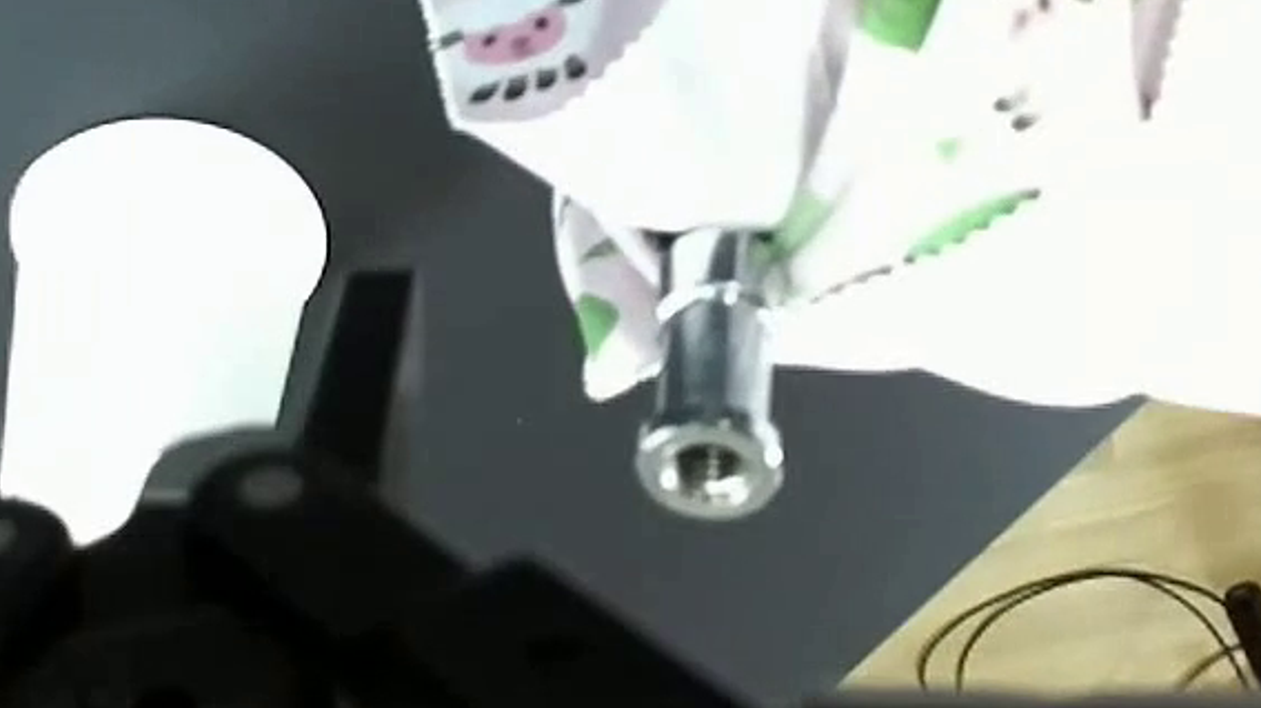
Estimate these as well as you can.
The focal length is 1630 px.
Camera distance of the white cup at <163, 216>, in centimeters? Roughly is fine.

46 cm

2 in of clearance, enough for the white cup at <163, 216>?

no

